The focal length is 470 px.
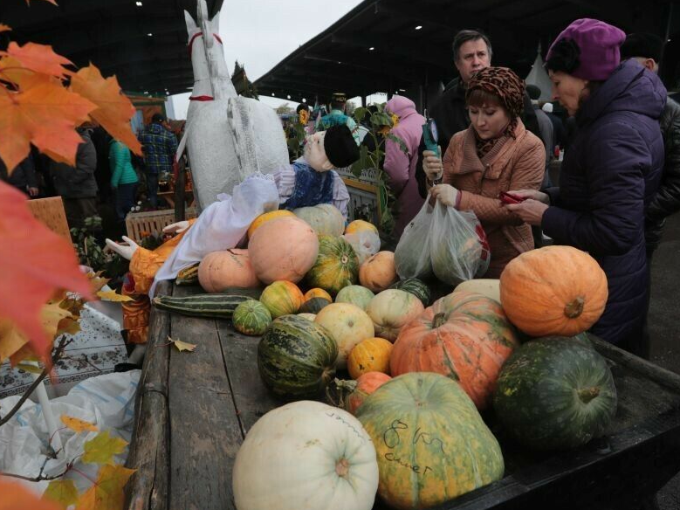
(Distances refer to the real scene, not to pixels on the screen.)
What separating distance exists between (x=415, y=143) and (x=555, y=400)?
2.94 m

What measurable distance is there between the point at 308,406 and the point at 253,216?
2.26 meters

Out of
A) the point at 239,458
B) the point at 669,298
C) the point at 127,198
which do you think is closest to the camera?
the point at 239,458

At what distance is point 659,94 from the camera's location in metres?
1.79

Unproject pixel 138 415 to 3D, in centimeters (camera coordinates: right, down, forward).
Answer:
(-65, 53, 158)

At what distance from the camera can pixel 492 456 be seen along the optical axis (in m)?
1.14

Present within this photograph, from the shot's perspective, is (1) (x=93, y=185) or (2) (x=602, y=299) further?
(1) (x=93, y=185)

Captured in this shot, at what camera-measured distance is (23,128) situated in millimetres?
744

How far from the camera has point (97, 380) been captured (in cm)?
241

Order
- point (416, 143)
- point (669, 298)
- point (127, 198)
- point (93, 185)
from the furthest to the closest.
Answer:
1. point (127, 198)
2. point (93, 185)
3. point (669, 298)
4. point (416, 143)

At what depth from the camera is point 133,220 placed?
200 inches

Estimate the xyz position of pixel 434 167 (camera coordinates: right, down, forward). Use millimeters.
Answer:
(550, -504, 2720)

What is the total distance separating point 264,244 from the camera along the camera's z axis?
270 cm

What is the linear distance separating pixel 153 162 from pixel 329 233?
620cm

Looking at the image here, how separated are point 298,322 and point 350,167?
11.6 ft

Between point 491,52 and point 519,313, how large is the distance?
2.23 m

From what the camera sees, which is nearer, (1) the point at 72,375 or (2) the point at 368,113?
(1) the point at 72,375

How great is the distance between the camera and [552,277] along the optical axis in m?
1.37

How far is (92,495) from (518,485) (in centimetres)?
110

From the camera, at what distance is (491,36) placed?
1494 centimetres

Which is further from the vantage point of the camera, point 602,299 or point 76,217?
point 76,217

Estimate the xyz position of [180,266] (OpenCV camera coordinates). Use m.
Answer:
(-1.01, 0.08, 3.09)

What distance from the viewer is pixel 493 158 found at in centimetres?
244
